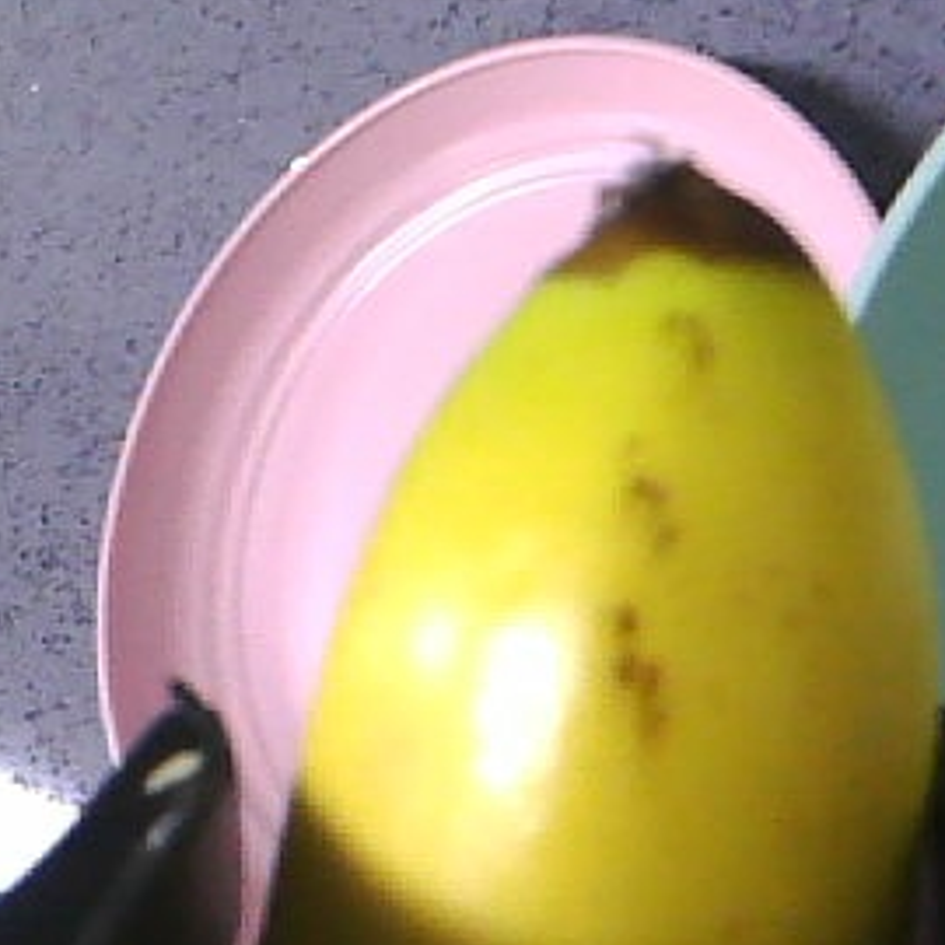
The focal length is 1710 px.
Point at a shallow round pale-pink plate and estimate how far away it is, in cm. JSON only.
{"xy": [400, 236], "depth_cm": 38.8}
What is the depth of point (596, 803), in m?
0.092
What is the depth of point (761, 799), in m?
0.094
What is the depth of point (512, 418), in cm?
10.1
